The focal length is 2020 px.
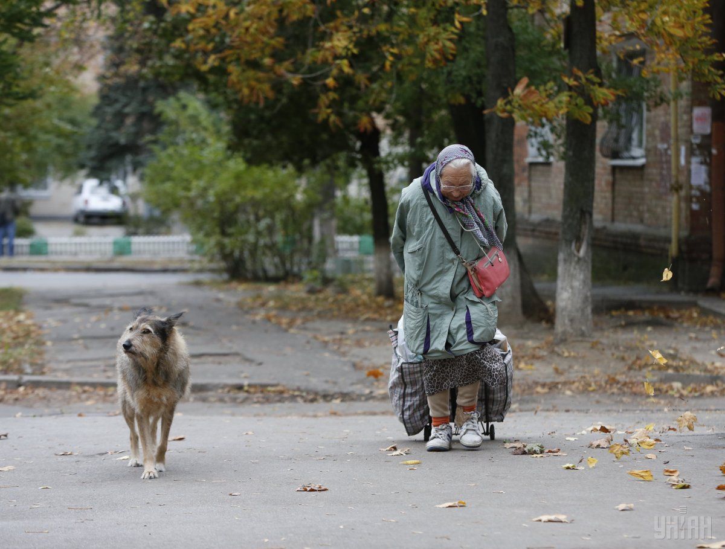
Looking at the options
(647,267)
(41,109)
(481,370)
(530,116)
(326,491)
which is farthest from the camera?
(41,109)

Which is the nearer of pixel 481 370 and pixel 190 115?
pixel 481 370

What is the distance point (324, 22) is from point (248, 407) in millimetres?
11691

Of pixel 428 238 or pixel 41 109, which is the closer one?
pixel 428 238

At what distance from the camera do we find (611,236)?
3700cm

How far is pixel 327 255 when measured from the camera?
45937 mm

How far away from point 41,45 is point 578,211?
71.5ft

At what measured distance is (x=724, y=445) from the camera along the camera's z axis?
12.9m

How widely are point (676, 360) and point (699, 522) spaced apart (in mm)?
12763

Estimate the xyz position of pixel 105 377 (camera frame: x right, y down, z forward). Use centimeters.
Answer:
(-284, 114, 2239)

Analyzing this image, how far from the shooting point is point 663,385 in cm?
1981

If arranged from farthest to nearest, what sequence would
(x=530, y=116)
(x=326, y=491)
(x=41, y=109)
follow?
(x=41, y=109), (x=530, y=116), (x=326, y=491)

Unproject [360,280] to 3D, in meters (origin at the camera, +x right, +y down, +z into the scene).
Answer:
(-0.05, 0.14, 48.25)

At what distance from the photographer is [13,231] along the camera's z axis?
65.3 metres

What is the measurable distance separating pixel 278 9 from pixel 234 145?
11073 mm

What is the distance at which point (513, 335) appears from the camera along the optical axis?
84.0 feet

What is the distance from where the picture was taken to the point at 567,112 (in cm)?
2172

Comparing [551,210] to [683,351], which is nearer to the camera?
[683,351]

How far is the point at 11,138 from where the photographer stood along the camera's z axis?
137 feet

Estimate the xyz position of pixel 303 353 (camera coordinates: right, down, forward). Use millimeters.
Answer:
(-736, 981, 25281)

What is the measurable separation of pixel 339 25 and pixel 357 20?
1803mm

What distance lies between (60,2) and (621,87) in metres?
11.6

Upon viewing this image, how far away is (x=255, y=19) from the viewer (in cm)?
2612
